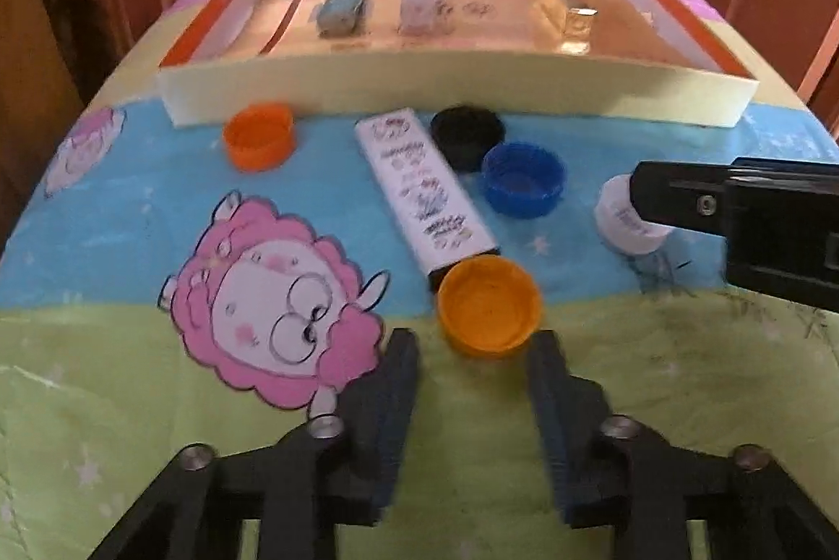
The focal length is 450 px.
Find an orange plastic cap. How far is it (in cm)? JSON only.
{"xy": [486, 300], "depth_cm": 13.1}
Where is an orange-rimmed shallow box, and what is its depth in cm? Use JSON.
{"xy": [382, 71], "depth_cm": 17.3}
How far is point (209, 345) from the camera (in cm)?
11.7
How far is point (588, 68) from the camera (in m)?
0.183
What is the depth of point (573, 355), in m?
0.130
